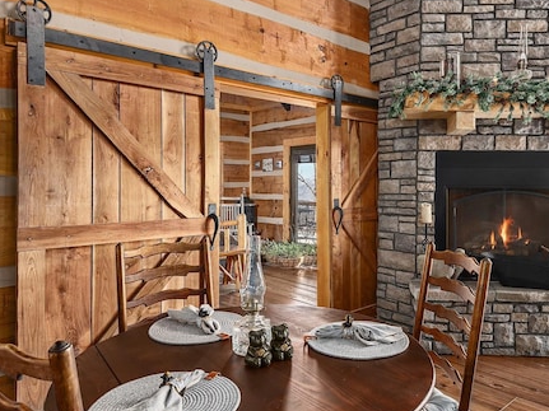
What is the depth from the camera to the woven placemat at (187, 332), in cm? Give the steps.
Edge pixels: (147, 332), (241, 320)
Real size across the view ≈ 35.0 cm
Apparent size = sqrt((241 - 147)^2 + (332 - 320)^2) = 95 px
Focal length ≈ 420 px
Depth = focal length * real size / apparent size = 420 * 35.0 / 95 = 154.7 cm
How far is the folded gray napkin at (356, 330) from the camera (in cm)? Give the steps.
Edge pixels: (319, 326), (405, 336)
Real size across the view ≈ 30.9 cm
Apparent size = sqrt((405 - 319)^2 + (336 - 326)^2) = 87 px
Depth = focal length * real size / apparent size = 420 * 30.9 / 87 = 149.2 cm
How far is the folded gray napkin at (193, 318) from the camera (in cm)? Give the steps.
Edge pixels: (168, 310), (219, 331)
Real size across the view ≈ 21.5 cm
Apparent size = sqrt((219 - 168)^2 + (331 - 310)^2) = 55 px
Depth = focal length * real size / apparent size = 420 * 21.5 / 55 = 164.2 cm
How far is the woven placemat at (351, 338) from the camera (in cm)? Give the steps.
Edge pixels: (306, 340), (409, 340)
Real size across the view ≈ 34.5 cm
Apparent size = 409 - 306 = 103 px
Depth = focal length * real size / apparent size = 420 * 34.5 / 103 = 140.7 cm
